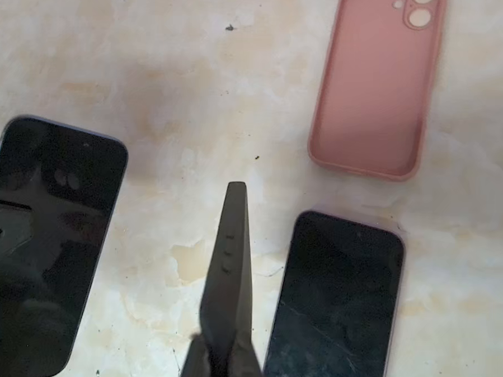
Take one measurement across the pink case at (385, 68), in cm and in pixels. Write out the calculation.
Physical span ≈ 7.4 cm
Opposite edges: (328, 57), (433, 77)
Span in pixels = √((433 - 328)² + (77 - 57)²) = 107 px
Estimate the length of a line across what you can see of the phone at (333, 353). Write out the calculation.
Physical span ≈ 7.1 cm
Opposite edges: (269, 342), (386, 362)
Span in pixels = √((386 - 269)² + (362 - 342)²) = 119 px
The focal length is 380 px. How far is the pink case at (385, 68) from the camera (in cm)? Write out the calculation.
Depth = focal length · physical span / span in pixels = 380 · 7.4 / 107 = 26.3 cm
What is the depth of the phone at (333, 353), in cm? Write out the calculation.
Depth = focal length · physical span / span in pixels = 380 · 7.1 / 119 = 22.7 cm
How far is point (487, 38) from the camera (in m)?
0.25
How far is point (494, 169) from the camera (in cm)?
23.2
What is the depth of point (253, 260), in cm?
27.6
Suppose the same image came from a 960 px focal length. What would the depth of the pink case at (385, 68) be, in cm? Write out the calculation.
Depth = focal length · physical span / span in pixels = 960 · 7.4 / 107 = 66.4 cm
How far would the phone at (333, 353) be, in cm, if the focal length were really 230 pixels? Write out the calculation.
Depth = focal length · physical span / span in pixels = 230 · 7.1 / 119 = 13.7 cm
